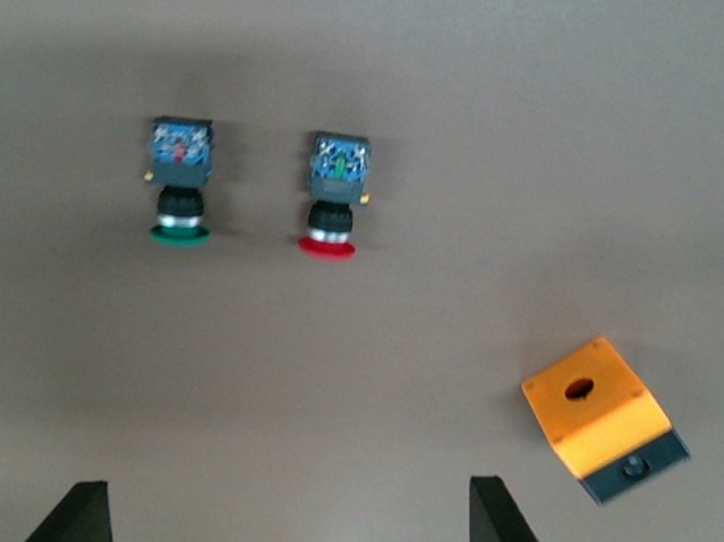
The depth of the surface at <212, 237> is 41.7 cm.
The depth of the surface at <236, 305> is 43.8 cm.
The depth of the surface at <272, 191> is 40.6 cm.
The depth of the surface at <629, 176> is 41.3 cm.
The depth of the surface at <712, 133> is 40.4 cm.
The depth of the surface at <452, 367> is 46.7 cm.
